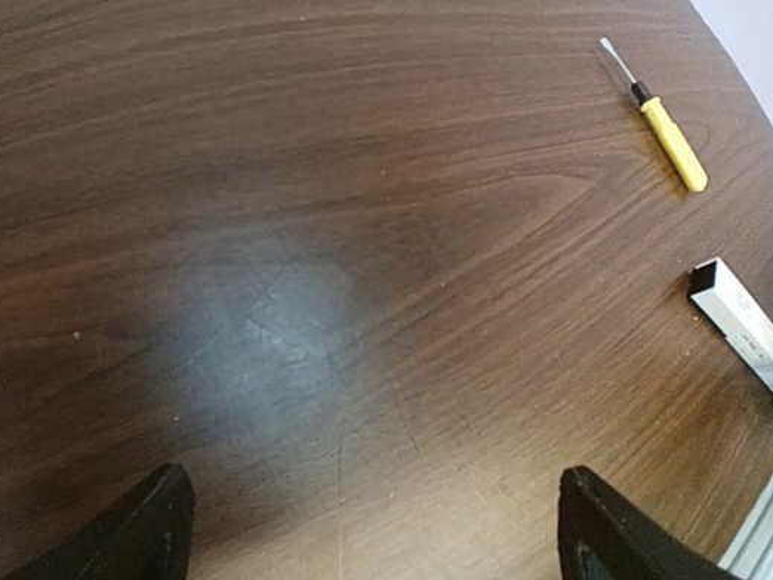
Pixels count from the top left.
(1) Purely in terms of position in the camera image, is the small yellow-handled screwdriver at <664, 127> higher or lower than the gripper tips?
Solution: higher
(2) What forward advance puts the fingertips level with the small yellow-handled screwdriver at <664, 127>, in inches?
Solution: 11.3 in
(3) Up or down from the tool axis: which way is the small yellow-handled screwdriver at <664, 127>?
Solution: up
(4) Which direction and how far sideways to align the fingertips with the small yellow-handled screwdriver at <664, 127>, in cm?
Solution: right 22.8 cm
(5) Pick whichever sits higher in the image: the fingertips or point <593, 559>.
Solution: the fingertips
